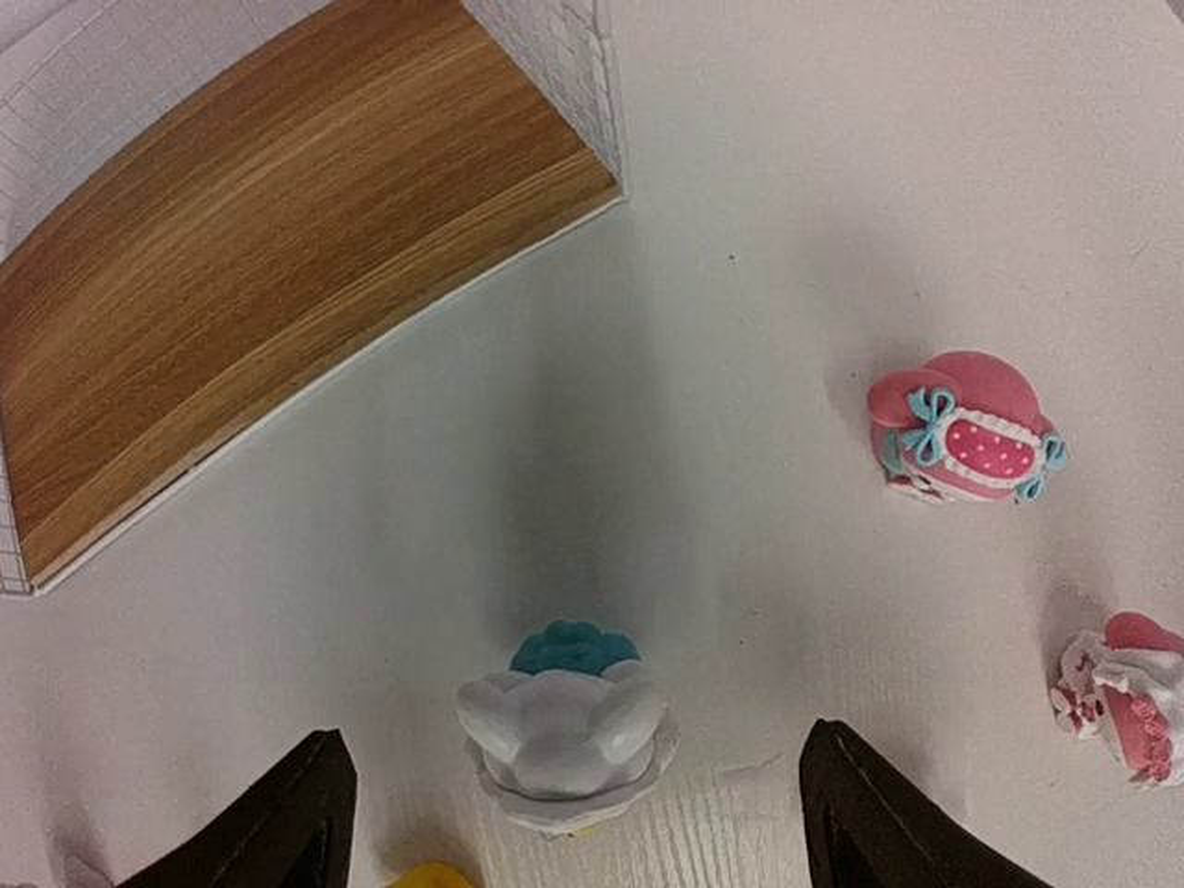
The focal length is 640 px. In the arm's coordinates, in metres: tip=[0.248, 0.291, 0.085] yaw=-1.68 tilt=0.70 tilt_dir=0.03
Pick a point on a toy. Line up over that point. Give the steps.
Toy: at (574, 735)
Going straight down, the gripper lands at: (592, 734)
Offset right in the picture ~ -0.003 m
Offset up in the picture ~ 0.000 m
Picture right, in the arm's axes = (cos(yaw), sin(yaw)) = (cos(-1.68), sin(-1.68)) = (-0.109, -0.994)
Picture up, in the arm's axes = (-sin(yaw), cos(yaw)) = (0.994, -0.109)
Move = offset right * picture right + offset up * picture up = -0.003 * (-0.109, -0.994) + 0.000 * (0.994, -0.109) = (0.000, 0.003) m
Goal = tip + move = (0.248, 0.291) + (0.000, 0.003) = (0.248, 0.294) m
Length of the move = sqrt(0.000**2 + 0.003**2) = 0.003 m
Lined up to begin with (within 0.02 m)? 0.003 < 0.02, so yes
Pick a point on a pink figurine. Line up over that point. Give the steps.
Pink figurine: at (959, 426)
Going straight down, the gripper lands at: (592, 734)
Offset right in the picture ~ 0.090 m
Offset up in the picture ~ 0.063 m
Picture right, in the arm's axes = (cos(yaw), sin(yaw)) = (cos(-1.68), sin(-1.68)) = (-0.109, -0.994)
Picture up, in the arm's axes = (-sin(yaw), cos(yaw)) = (0.994, -0.109)
Move = offset right * picture right + offset up * picture up = 0.090 * (-0.109, -0.994) + 0.063 * (0.994, -0.109) = (0.053, -0.096) m
Goal = tip + move = (0.248, 0.291) + (0.053, -0.096) = (0.301, 0.195) m
Length of the move = sqrt(0.053**2 + (-0.096)**2) = 0.110 m
Lined up to begin with (within 0.02 m)? 0.110 >= 0.02, so no
